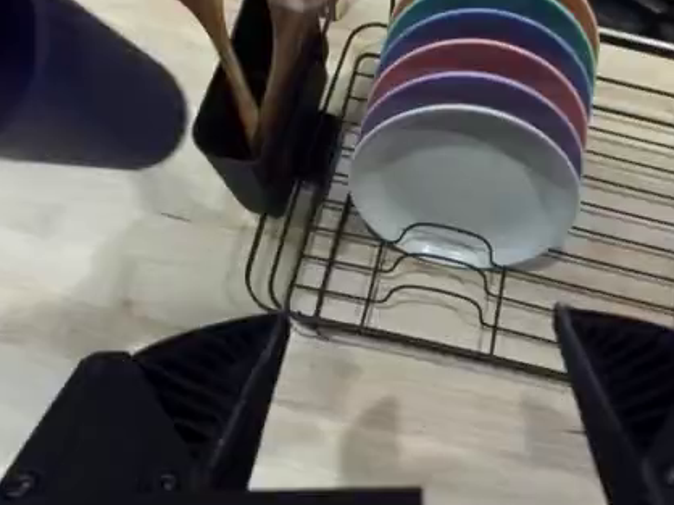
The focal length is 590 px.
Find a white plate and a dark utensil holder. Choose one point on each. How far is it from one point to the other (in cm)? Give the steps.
White plate: pixel (458, 166), depth: about 44.7 cm
Dark utensil holder: pixel (257, 173), depth: about 41.5 cm
Difference in the image plane: about 14.5 cm
Depth difference = 44.7 - 41.5 = 3.2 cm
Distance = sqrt(difference in the image plane^2 + depth difference^2) = sqrt(14.5^2 + 3.2^2) = 14.8 cm
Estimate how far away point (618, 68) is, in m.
0.611
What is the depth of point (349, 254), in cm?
52.2
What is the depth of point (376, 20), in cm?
60.7
